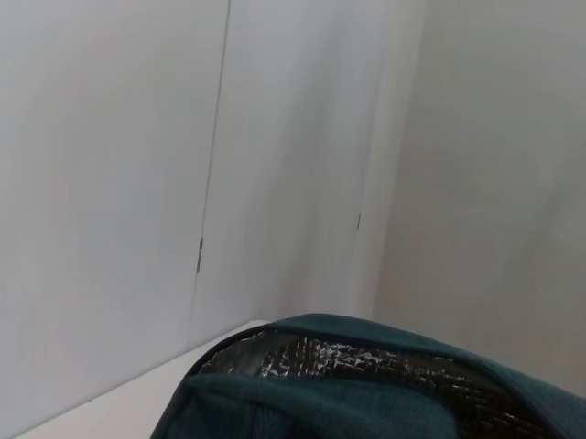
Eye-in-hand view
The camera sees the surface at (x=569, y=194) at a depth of one hundred nineteen centimetres.
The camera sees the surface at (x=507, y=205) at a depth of one hundred twenty-three centimetres.
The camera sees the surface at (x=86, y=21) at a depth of forty-three centimetres.
